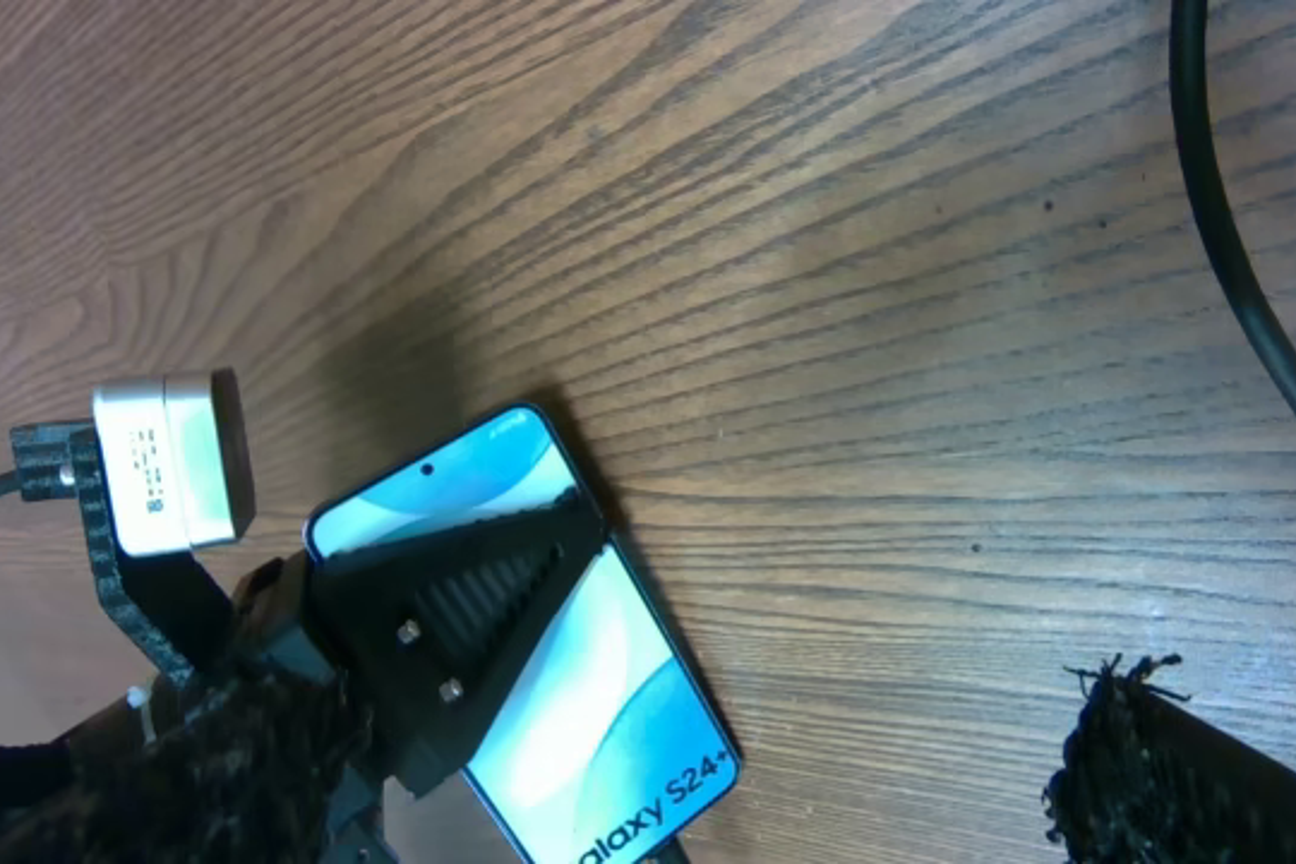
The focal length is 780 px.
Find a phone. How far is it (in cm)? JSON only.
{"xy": [603, 766], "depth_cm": 25.3}
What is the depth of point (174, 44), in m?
0.27
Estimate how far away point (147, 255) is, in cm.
32.7
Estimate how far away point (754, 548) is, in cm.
23.6
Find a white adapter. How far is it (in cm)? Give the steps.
Pixel: (164, 418)
Opposite edges: (161, 377), (189, 547)
Span in pixels = √((189 - 161)² + (547 - 377)²) = 172 px
True span ≈ 4.0 cm
Depth = focal length × true span / span in pixels = 780 × 4.0 / 172 = 18.1 cm
